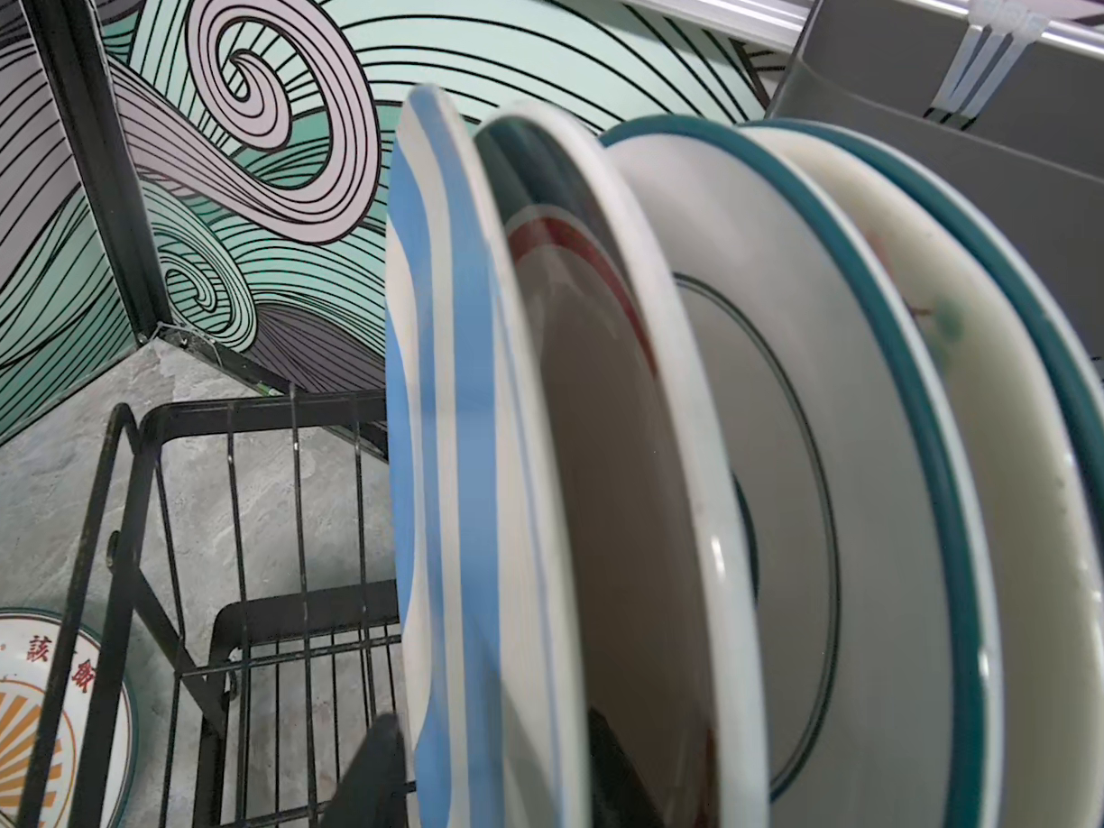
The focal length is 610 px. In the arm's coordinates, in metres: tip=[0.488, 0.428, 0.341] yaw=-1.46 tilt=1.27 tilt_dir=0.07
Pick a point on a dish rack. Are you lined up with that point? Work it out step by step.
Dish rack: at (292, 612)
Where the gripper would land, going straight down: (479, 743)
Gap right in the image: about -0.079 m
Gap up in the image: about 0.151 m
Image right, in the arm's axes = (cos(yaw), sin(yaw)) = (cos(-1.46), sin(-1.46)) = (0.111, -0.994)
Image up, in the arm's axes = (-sin(yaw), cos(yaw)) = (0.994, 0.111)
Move = gap right * image right + gap up * image up = -0.079 * (0.111, -0.994) + 0.151 * (0.994, 0.111) = (0.141, 0.095) m
Target = tip + move = (0.488, 0.428) + (0.141, 0.095) = (0.629, 0.523) m
Length of the move = sqrt(0.141^2 + 0.095^2) = 0.170 m
Lined up (within 0.02 m)? 0.170 >= 0.02, so no
